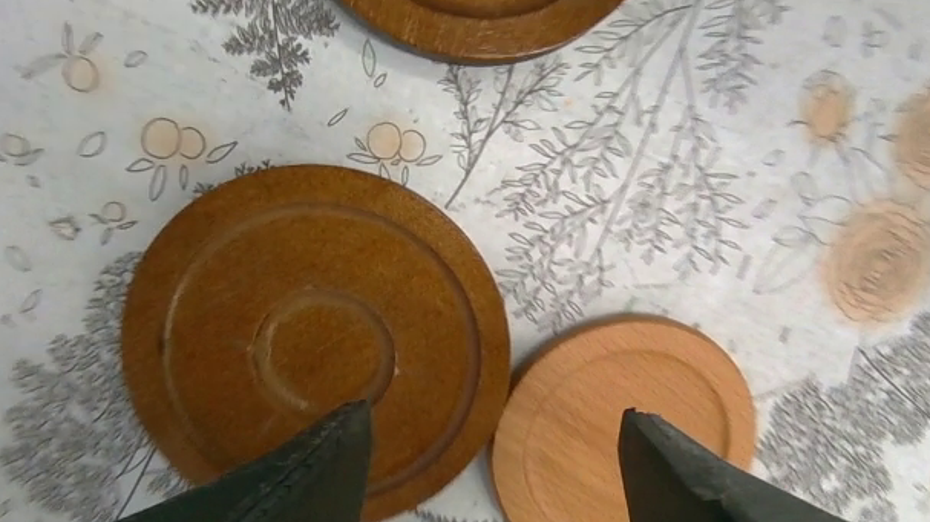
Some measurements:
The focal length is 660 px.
The lateral shift required before the jaws line up with the mid-brown coaster at (468, 16) is 0.8 cm left.
Measured left/right from the fingertips, the ringed coaster at (314, 300) sits 5.3 cm left.
The remaining forward travel before the fingers are even with the ringed coaster at (314, 300) is 4.9 cm.
